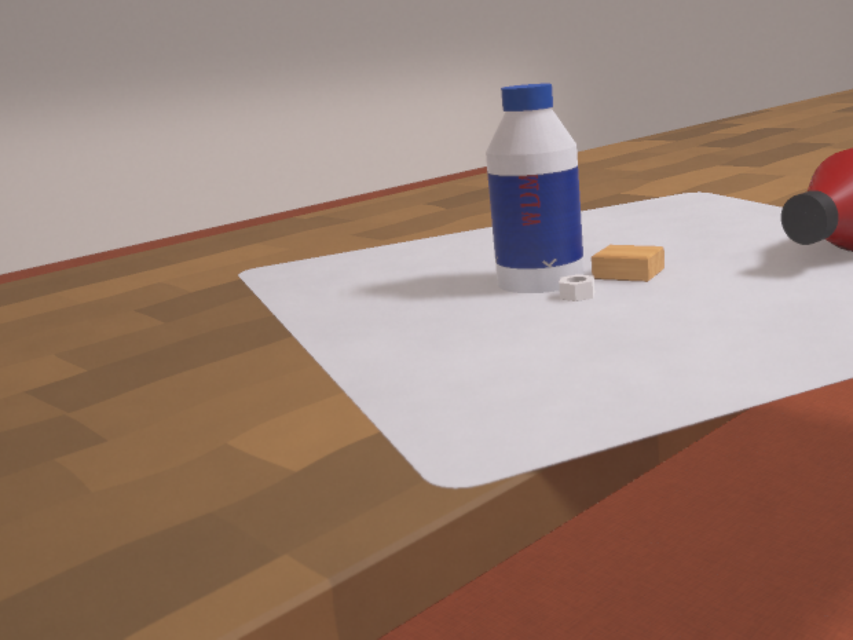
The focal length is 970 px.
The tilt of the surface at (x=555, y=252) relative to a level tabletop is 90 deg.
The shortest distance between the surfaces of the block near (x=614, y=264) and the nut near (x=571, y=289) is 1.0 in.
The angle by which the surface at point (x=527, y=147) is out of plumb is 30 deg.
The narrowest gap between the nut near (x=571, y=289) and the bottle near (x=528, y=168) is 0.3 in.
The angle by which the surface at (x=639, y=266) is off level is 89 deg.
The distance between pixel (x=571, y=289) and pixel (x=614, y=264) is 1.8 in.
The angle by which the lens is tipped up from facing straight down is 73 deg.
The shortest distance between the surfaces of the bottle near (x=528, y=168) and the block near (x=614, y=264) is 0.2 in.
